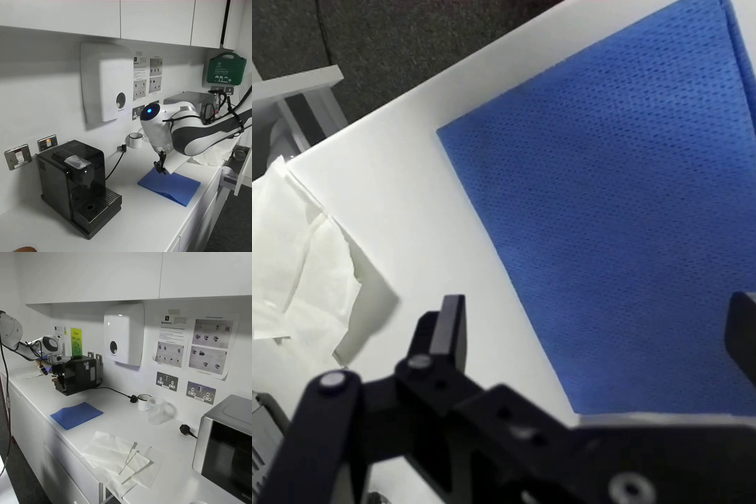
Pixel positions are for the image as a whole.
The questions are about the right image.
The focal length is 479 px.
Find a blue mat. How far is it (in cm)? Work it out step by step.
Position in the image: (620, 210)
Opposite edges: (574, 54), (753, 416)
Size in the image = sqrt((753 - 574)^2 + (416 - 54)^2) = 404 px
True size ≈ 24.7 cm
Distance from the camera = focal length * true size / size in the image = 479 * 24.7 / 404 = 29.3 cm
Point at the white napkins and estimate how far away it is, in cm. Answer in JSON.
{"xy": [283, 259], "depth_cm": 51.8}
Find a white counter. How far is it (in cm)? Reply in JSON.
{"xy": [389, 190], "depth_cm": 39.7}
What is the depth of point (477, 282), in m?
0.391
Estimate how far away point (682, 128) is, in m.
0.246
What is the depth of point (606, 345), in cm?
34.0
